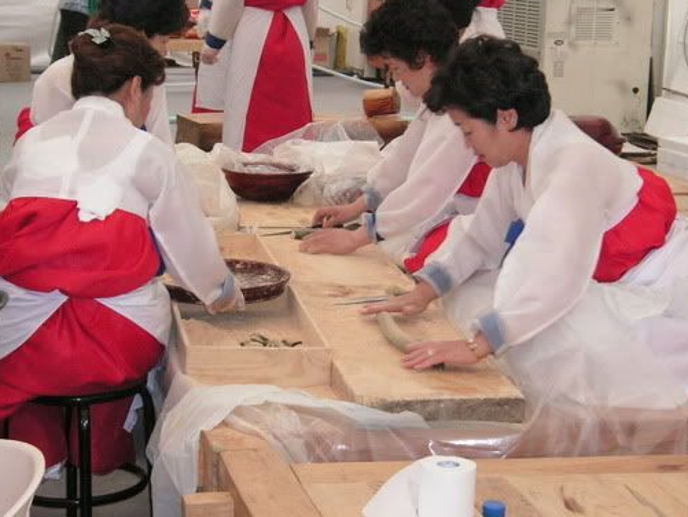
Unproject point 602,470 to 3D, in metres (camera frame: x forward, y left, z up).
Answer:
(2.71, -0.49, -0.40)

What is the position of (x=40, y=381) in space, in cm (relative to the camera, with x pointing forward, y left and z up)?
(303, 64, -26)

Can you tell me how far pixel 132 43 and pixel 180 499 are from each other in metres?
1.04

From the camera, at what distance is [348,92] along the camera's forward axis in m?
11.2

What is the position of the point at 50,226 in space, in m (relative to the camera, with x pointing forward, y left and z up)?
(3.01, 0.62, 0.07)

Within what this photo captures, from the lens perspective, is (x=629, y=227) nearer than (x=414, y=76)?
Yes

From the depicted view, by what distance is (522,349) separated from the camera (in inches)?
120

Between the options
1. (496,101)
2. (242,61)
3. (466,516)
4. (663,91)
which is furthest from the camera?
(663,91)

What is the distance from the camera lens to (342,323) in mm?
3239

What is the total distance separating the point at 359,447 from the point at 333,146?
7.43 feet

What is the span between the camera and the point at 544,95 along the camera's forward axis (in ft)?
9.80

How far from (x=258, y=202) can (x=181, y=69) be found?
8108 mm

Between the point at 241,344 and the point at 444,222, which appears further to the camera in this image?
the point at 444,222

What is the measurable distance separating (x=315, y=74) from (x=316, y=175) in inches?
311

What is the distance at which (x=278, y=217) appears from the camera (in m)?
4.30

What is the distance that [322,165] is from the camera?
4.71m

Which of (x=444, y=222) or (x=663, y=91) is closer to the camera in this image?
(x=444, y=222)

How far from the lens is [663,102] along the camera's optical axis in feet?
27.0

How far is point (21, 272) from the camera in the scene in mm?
3033

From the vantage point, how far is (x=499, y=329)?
2904 millimetres

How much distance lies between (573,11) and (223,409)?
19.7ft

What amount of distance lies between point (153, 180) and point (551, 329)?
0.91 meters

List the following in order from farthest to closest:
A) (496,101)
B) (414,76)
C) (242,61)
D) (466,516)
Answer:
(242,61), (414,76), (496,101), (466,516)
